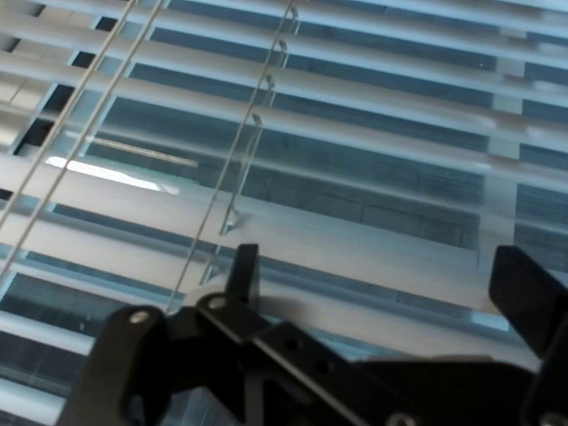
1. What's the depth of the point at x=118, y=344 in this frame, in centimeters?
Roughly 9.8 centimeters from the viewpoint.
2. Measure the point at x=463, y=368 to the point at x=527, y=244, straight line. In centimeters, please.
Roughly 13.6 centimeters.
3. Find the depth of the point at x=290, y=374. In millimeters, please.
Approximately 83 millimeters.
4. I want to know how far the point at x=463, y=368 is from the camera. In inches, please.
3.6 inches, roughly.
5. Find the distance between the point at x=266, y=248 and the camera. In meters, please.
0.180 meters or so.
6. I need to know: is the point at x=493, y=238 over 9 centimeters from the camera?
yes
